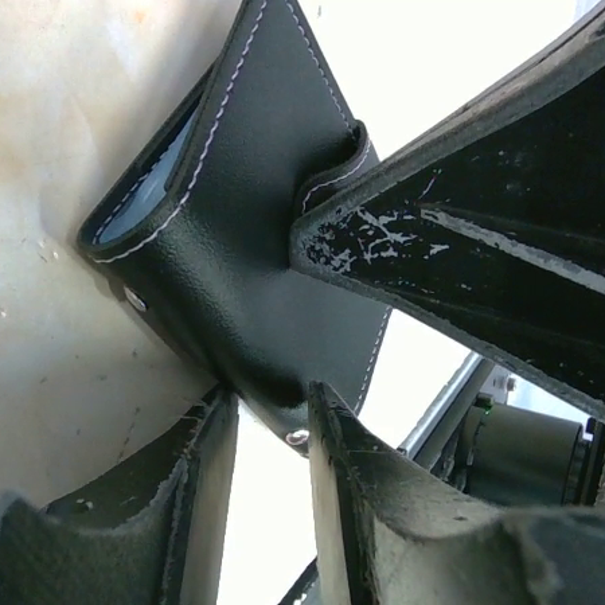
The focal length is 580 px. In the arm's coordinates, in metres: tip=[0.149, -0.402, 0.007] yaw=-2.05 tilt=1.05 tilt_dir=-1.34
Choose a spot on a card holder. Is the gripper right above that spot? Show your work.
Card holder: at (260, 145)
Going straight down, the gripper lands at: (263, 392)
Error right in the picture ≈ -0.010 m
Error up in the picture ≈ 0.060 m
Picture right, in the arm's axes = (cos(yaw), sin(yaw)) = (cos(-2.05), sin(-2.05)) = (-0.461, -0.887)
Picture up, in the arm's axes = (-sin(yaw), cos(yaw)) = (0.887, -0.461)
Move = error right × picture right + error up × picture up = -0.010 × (-0.461, -0.887) + 0.060 × (0.887, -0.461) = (0.058, -0.019) m
New position = tip + move = (0.149, -0.402) + (0.058, -0.019) = (0.207, -0.421) m
Distance to move = √(0.058² + (-0.019)²) = 0.061 m
Lined up (within 0.02 m)? 0.061 ≥ 0.02, so no
